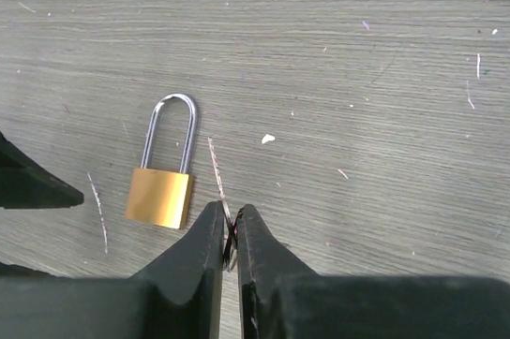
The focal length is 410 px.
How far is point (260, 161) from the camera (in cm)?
31.9
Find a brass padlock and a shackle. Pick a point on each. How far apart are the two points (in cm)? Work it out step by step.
Brass padlock: at (160, 192), depth ~ 33.3 cm
Shackle: at (182, 97), depth ~ 35.4 cm
Difference in the image plane ~ 8.2 cm
Depth difference = 35.4 - 33.3 = 2.1 cm
Total distance = sqrt(difference in the image plane**2 + depth difference**2) = sqrt(8.2**2 + 2.1**2) = 8.5 cm
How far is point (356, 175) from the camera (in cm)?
28.7
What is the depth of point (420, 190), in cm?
26.9
